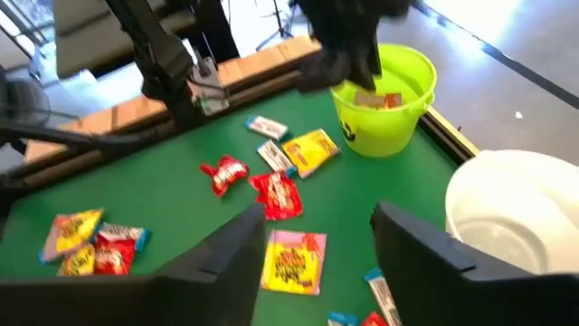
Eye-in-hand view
distance between the spot at pixel 456,85 and the spot at pixel 182,302 (feet) ... 6.6
distance from the spot at pixel 217,234 to the spot at pixel 498,61 (feet) ... 7.4
the spot at pixel 76,102 z-depth (feet) ... 7.1
camera range to the spot at pixel 498,61 (feet) ... 5.9
closer to camera (the spot at pixel 217,234 vs the spot at pixel 303,281) ... spot at pixel 217,234
range to the spot at pixel 451,98 (feet) ... 5.5
